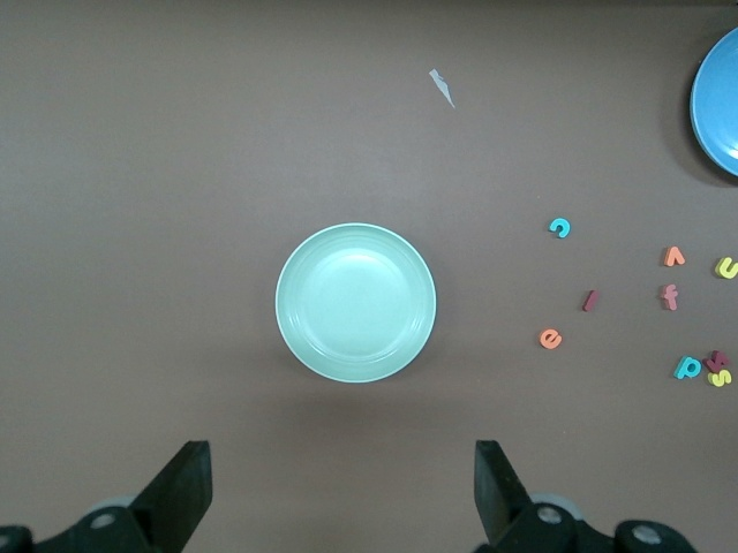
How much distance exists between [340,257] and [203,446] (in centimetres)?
41.8

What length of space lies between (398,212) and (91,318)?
41.8 cm

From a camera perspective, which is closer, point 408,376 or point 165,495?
point 165,495

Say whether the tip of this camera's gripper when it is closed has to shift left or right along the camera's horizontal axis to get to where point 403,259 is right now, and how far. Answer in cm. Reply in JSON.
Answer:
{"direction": "right", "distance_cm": 4.8}

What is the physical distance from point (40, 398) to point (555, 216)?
27.85 inches

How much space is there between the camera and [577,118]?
0.56 metres

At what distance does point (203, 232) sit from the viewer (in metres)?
0.56

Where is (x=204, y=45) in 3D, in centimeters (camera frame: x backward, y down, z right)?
(-54.8, -29.2, -20.8)

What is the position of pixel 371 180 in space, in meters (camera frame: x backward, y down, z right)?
(-0.563, -0.128, -0.001)

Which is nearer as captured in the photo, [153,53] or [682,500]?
[153,53]

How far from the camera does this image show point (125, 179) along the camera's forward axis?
0.56 meters

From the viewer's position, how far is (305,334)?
56.2 centimetres

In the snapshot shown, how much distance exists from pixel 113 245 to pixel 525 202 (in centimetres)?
52.7

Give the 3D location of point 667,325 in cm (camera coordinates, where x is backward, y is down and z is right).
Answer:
(-58.0, 5.7, 38.5)

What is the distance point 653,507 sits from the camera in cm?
59.6

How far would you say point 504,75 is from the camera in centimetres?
55.4

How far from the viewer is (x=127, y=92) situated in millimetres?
552

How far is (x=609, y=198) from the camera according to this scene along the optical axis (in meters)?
0.57

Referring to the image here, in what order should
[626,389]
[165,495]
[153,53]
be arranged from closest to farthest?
[165,495]
[153,53]
[626,389]

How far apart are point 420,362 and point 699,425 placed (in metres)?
0.38

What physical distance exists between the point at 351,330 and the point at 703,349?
0.46m

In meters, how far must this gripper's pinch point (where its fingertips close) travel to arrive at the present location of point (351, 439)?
0.45

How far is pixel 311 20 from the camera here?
547 millimetres

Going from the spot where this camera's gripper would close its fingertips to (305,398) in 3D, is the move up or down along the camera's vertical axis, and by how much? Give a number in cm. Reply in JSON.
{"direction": "down", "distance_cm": 9.0}

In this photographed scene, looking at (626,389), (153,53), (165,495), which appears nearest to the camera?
(165,495)

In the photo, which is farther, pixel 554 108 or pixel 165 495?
pixel 554 108

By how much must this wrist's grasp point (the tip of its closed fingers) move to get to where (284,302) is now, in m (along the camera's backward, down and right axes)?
(-0.387, -0.037, -0.099)
